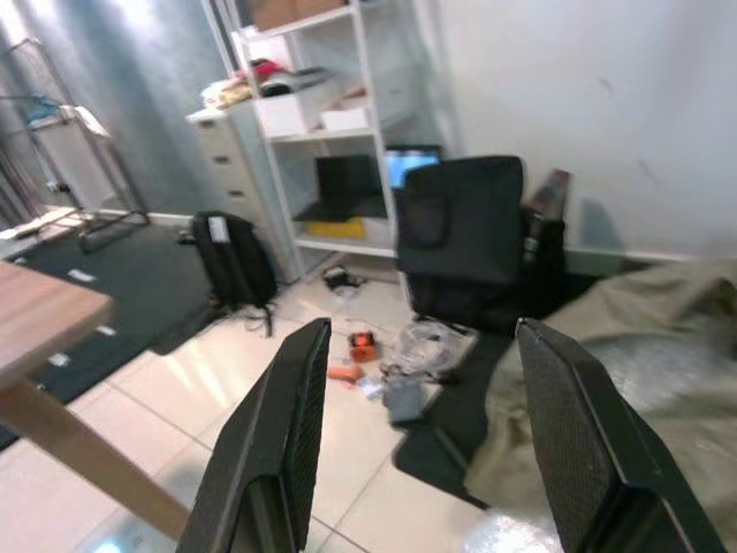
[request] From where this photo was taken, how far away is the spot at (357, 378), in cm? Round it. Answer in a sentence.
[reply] Relative to the camera, the spot at (357, 378) sits at a depth of 135 centimetres.
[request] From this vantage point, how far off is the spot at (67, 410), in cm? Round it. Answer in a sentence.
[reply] The spot at (67, 410) has a depth from the camera of 63 centimetres.
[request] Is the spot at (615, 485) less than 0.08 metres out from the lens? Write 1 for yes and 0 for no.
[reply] 1
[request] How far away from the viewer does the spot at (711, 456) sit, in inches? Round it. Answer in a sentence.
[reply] Along the camera's viewing axis, the spot at (711, 456) is 20 inches out.
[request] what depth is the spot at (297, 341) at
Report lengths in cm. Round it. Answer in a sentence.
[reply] The spot at (297, 341) has a depth from the camera of 9 centimetres.
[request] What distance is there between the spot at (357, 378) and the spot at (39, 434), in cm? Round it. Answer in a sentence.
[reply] The estimated distance from the spot at (39, 434) to the spot at (357, 378) is 85 centimetres.
